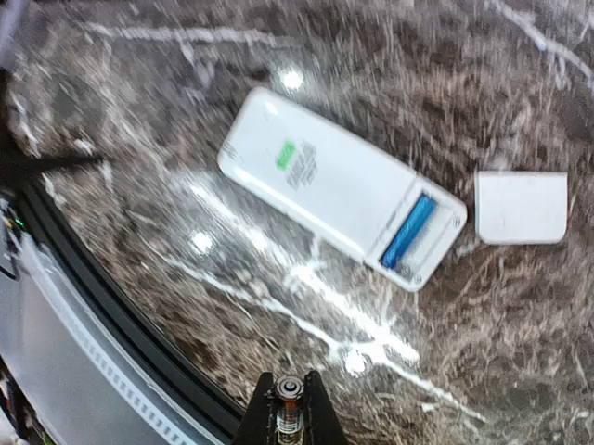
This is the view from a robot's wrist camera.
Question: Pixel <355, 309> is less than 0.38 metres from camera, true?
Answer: Yes.

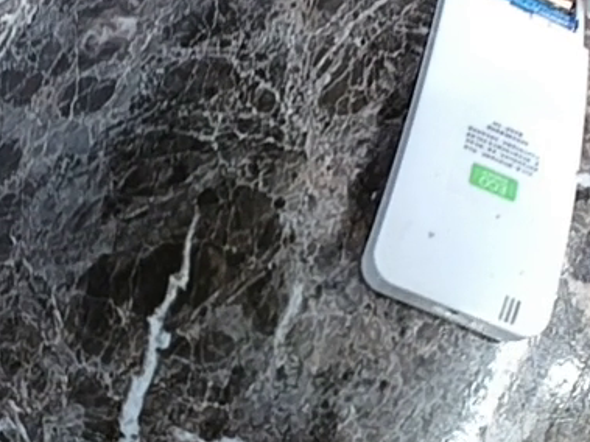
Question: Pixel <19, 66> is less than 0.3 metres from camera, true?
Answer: Yes.

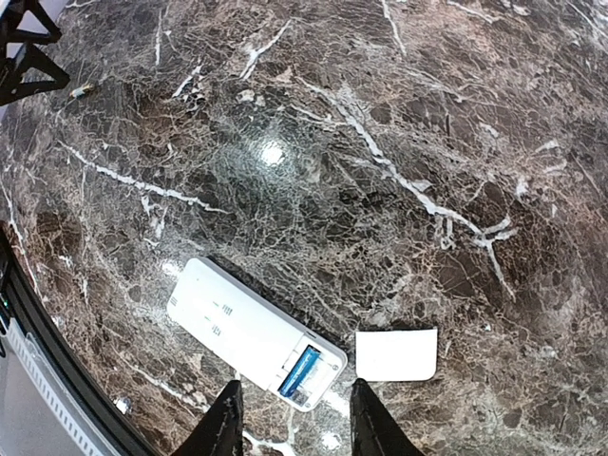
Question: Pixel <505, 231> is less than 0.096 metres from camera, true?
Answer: No.

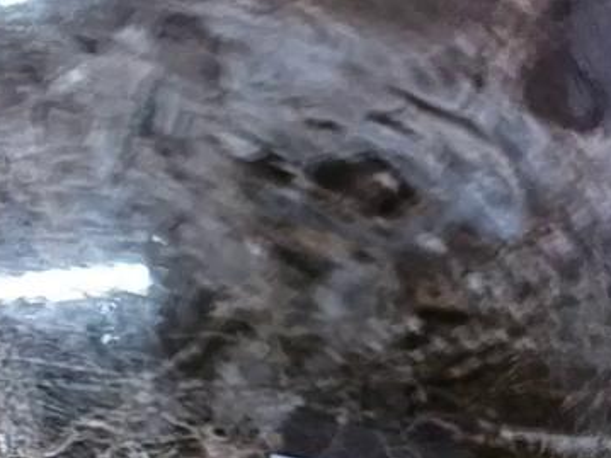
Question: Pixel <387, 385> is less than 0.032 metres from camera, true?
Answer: No.

